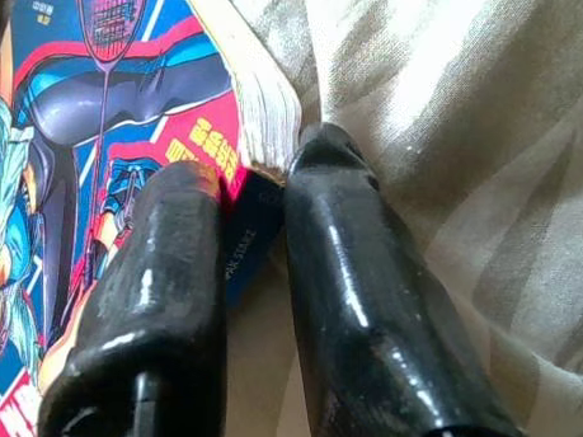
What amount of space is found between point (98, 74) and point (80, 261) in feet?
0.196

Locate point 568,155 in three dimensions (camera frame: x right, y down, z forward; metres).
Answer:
(0.045, -0.010, 0.088)

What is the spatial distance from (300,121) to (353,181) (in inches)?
0.86

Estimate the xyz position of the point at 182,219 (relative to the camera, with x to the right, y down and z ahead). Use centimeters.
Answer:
(-1.6, 0.0, 7.1)

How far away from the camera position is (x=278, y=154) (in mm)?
98

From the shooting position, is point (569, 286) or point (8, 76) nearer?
point (569, 286)

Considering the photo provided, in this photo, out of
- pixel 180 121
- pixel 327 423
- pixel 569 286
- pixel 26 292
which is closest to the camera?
pixel 327 423

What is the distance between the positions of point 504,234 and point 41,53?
0.603 ft

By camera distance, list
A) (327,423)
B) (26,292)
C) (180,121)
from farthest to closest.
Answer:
(26,292)
(180,121)
(327,423)

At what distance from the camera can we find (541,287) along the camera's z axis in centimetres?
9.4

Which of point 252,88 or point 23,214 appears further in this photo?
point 23,214

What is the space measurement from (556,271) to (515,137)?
2.5cm

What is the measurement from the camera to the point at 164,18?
131mm

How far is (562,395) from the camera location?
9.5 centimetres

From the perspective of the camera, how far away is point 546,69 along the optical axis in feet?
0.286

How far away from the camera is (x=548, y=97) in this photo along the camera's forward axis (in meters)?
0.088

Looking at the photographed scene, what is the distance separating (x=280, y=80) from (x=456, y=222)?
46 mm

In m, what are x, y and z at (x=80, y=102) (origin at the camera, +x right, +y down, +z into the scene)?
(-0.071, -0.039, 0.165)

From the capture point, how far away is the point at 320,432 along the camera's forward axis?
73 mm

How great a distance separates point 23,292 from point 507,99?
184 mm

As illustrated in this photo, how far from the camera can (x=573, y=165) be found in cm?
8.8

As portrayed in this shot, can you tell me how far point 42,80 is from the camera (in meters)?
0.191

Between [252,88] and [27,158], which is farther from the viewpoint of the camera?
[27,158]
